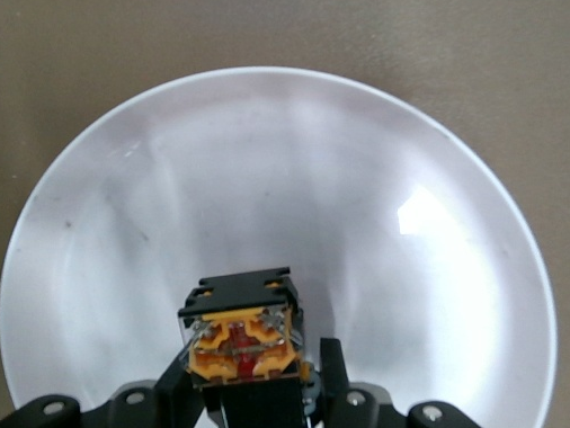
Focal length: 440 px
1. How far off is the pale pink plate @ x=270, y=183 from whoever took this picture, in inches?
Approximately 6 inches.
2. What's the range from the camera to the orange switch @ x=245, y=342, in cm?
Close to 12 centimetres.
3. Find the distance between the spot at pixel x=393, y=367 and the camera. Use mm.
Close to 152 millimetres.
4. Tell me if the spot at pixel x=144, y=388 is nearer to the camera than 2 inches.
No.
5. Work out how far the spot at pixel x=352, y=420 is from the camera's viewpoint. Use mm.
Its depth is about 107 millimetres.
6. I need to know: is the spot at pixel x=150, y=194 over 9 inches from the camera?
No.
